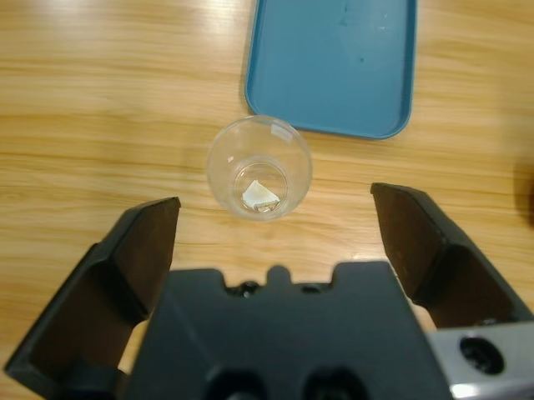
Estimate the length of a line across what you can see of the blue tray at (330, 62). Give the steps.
Actual size ≈ 17.1 cm
Edges: (249, 60), (413, 70)
Apparent size = √((413 - 249)² + (70 - 60)²) = 164 px
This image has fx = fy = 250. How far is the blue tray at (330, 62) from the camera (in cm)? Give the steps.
Distance from the camera = focal length × actual size / apparent size = 250 × 17.1 / 164 = 26.1 cm
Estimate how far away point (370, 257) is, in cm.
24.6
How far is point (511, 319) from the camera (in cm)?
5.5
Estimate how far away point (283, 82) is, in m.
0.256
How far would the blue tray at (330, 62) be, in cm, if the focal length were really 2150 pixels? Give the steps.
Distance from the camera = focal length × actual size / apparent size = 2150 × 17.1 / 164 = 224.2 cm
